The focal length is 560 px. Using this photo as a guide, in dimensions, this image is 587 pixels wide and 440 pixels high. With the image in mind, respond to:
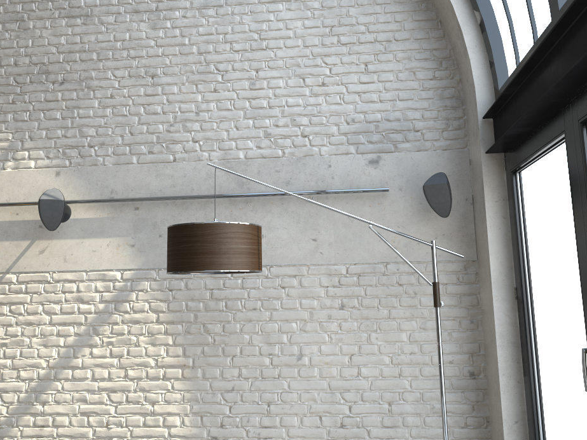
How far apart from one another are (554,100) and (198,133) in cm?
252

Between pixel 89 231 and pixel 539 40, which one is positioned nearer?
pixel 539 40

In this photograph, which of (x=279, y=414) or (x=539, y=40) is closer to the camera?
(x=539, y=40)

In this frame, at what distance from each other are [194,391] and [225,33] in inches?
104

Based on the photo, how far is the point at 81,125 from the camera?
430 cm

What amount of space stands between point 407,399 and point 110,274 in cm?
227

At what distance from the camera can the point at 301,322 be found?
13.0 ft

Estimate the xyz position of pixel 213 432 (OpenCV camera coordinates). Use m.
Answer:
(-0.55, 1.45, 3.94)

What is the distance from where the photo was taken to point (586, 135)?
2.39 meters

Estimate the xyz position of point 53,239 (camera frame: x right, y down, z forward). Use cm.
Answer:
(-179, 14, 422)

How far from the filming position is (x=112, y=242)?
4.17m

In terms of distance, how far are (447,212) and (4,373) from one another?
3347mm

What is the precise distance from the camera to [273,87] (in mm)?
4181

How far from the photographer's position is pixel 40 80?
438cm

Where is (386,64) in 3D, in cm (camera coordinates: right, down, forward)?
(69, -115, 411)

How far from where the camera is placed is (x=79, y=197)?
4.23 m

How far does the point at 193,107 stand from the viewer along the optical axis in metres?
4.23

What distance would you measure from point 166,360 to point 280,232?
1.20 meters

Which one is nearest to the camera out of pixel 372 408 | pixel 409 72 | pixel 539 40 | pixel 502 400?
pixel 539 40

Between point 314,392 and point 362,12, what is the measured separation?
2.78 m

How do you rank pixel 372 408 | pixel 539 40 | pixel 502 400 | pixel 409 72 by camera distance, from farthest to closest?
pixel 409 72 > pixel 372 408 > pixel 502 400 > pixel 539 40

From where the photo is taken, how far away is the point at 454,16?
3.80 m

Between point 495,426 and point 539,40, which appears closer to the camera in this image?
point 539,40
